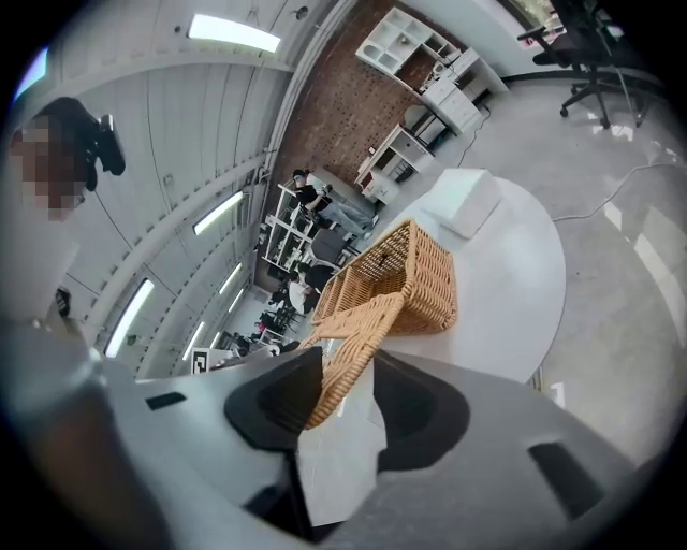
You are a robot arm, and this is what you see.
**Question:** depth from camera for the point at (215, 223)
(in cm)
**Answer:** roughly 287.7 centimeters

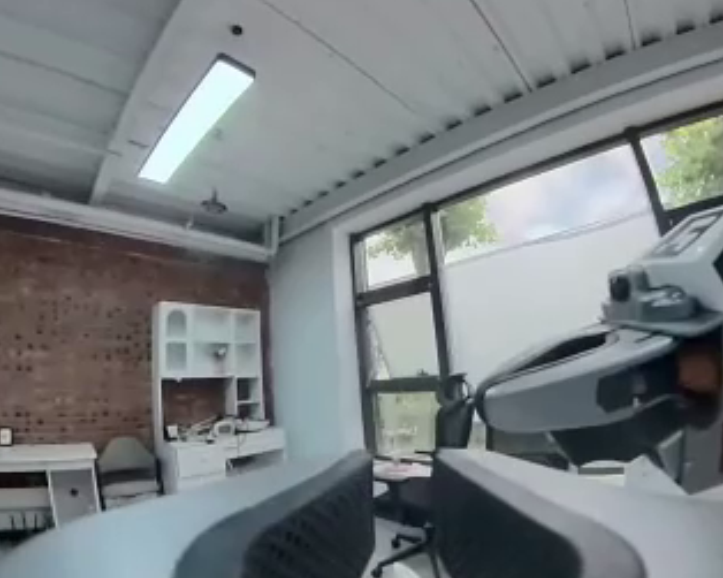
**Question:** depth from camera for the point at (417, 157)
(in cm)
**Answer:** roughly 250.0 centimeters

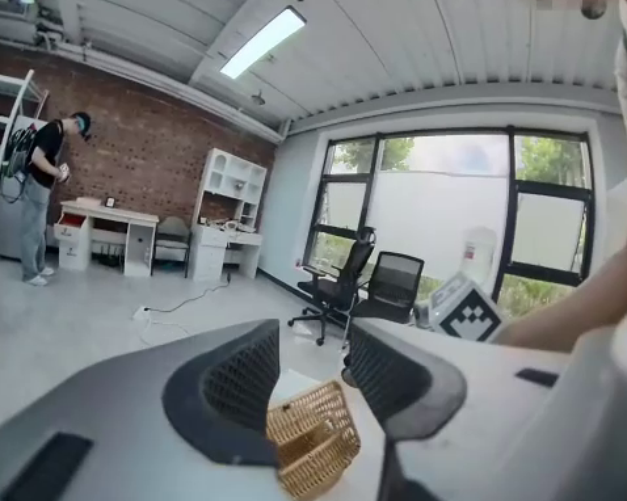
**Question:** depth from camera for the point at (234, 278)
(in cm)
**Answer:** roughly 291.0 centimeters

